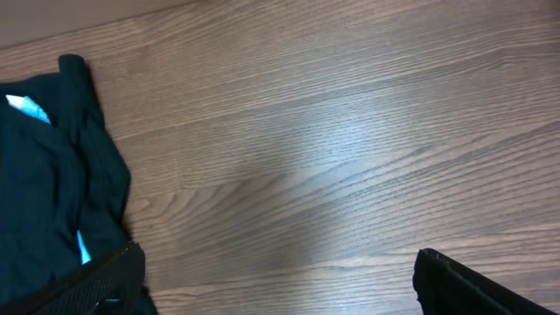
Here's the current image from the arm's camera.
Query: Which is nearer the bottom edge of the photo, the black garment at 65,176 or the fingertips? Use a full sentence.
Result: The fingertips are closer to the bottom edge than the black garment at 65,176.
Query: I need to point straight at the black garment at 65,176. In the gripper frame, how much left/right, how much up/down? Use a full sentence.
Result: The alignment correction needed for the black garment at 65,176 in the end effector's frame is 10.5 inches to the left and 4.0 inches down.
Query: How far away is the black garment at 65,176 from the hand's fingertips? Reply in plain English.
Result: Straight-line range from the fingertips to the black garment at 65,176: 14.5 inches.
